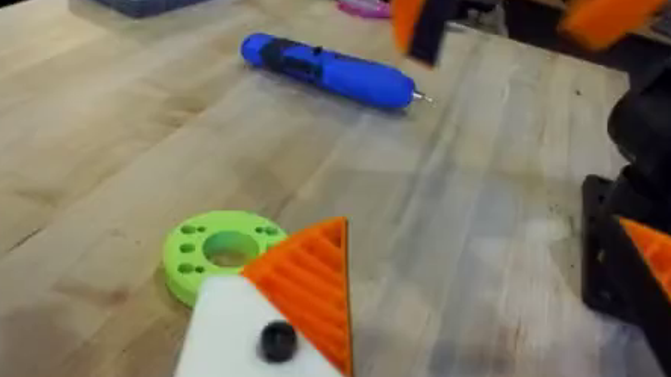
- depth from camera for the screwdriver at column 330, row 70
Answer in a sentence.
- From where the picture was taken, the screwdriver at column 330, row 70 is about 616 millimetres away.
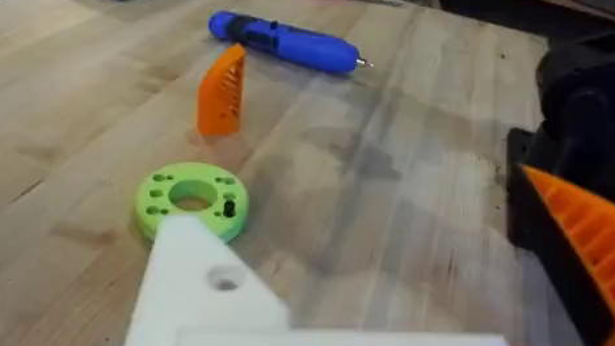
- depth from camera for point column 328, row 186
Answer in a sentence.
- From where the picture was taken, point column 328, row 186 is about 446 millimetres away.
